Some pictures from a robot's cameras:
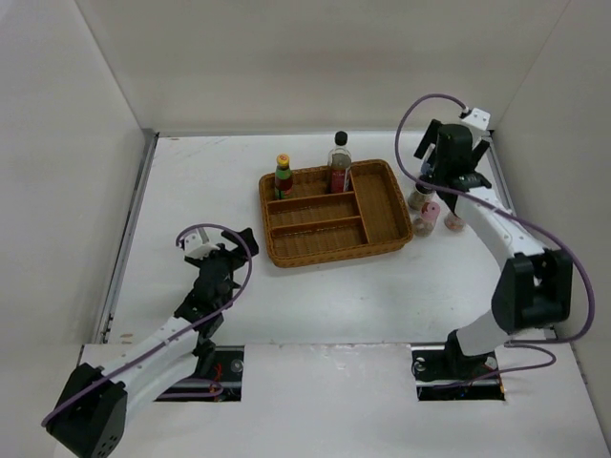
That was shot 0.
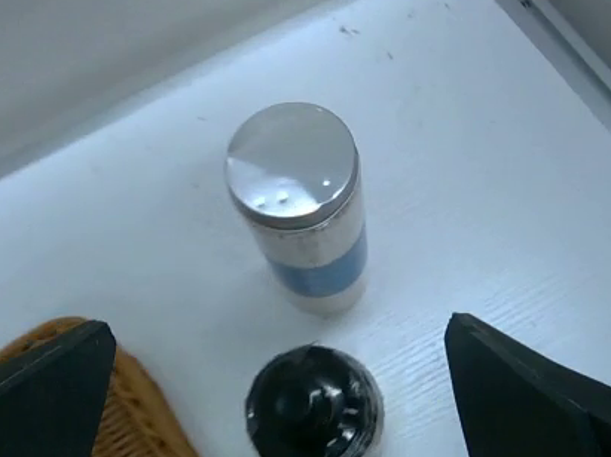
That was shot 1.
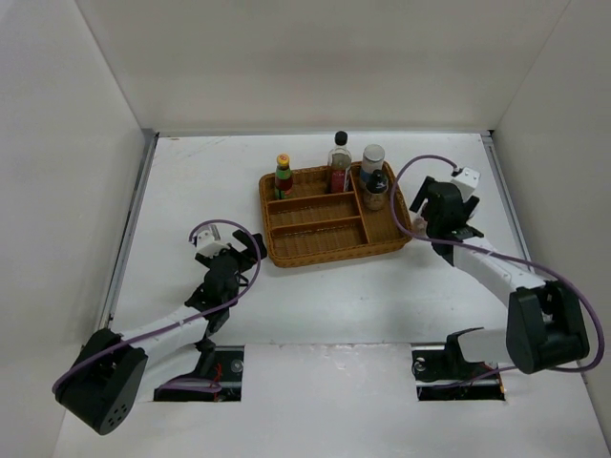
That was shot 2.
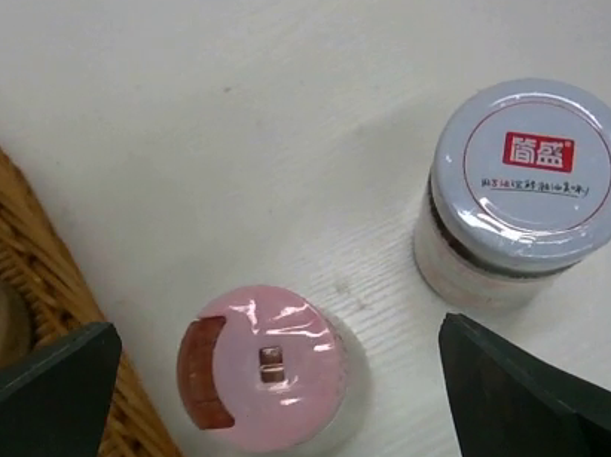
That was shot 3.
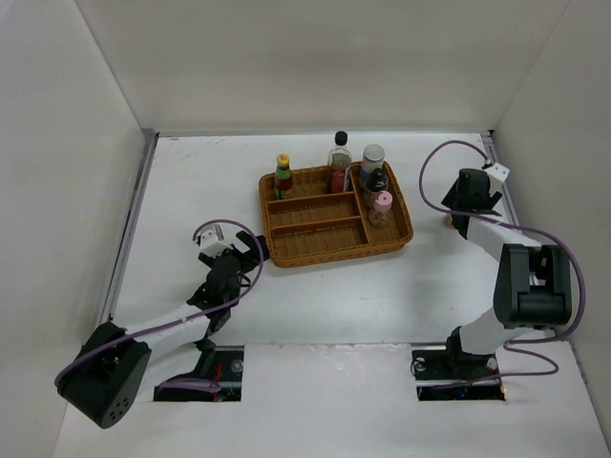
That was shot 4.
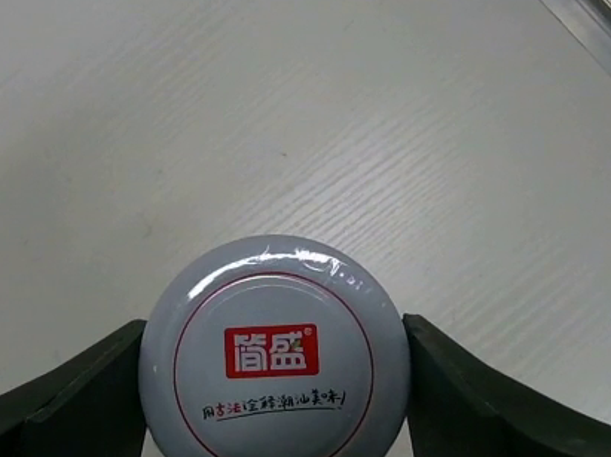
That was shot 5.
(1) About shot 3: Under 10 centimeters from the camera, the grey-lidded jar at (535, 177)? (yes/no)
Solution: no
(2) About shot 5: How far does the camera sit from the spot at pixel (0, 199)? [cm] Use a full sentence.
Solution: The distance between the camera and the spot at pixel (0, 199) comes out to 23.7 centimeters.
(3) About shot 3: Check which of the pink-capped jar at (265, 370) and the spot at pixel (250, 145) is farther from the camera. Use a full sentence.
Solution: Looking at the pink-capped jar at (265, 370) and the spot at pixel (250, 145), the one further back is the spot at pixel (250, 145).
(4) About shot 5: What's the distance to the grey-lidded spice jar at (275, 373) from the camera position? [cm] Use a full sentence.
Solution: Looking through the camera, the grey-lidded spice jar at (275, 373) is about 12.0 centimeters away.
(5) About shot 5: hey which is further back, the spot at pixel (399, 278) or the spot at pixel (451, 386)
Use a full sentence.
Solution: Between the spot at pixel (399, 278) and the spot at pixel (451, 386), the one lying at greater depth is the spot at pixel (399, 278).
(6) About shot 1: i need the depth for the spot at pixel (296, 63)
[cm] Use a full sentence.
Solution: The spot at pixel (296, 63) is at a depth of 45.8 centimeters.
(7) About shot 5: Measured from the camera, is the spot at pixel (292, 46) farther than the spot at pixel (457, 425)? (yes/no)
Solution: yes
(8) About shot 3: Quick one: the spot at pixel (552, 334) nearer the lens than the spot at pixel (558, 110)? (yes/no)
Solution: no
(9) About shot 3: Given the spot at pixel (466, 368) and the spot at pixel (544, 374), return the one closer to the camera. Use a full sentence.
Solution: Between the spot at pixel (466, 368) and the spot at pixel (544, 374), the one that comes first in depth is the spot at pixel (544, 374).
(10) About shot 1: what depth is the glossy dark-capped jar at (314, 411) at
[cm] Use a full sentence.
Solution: Seen from the camera, the glossy dark-capped jar at (314, 411) lies at a depth of 24.0 centimeters.
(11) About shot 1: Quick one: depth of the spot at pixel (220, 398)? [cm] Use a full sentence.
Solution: The range from the camera to the spot at pixel (220, 398) is 36.3 centimeters.
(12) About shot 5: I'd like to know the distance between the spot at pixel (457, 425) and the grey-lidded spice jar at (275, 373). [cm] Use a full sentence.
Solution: The segment joining the spot at pixel (457, 425) and the grey-lidded spice jar at (275, 373) has a length of 4.0 centimeters.
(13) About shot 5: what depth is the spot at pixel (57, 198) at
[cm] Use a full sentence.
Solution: From where the picture was taken, the spot at pixel (57, 198) is about 23.6 centimeters away.
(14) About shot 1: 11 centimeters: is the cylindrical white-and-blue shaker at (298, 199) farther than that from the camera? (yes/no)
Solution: yes
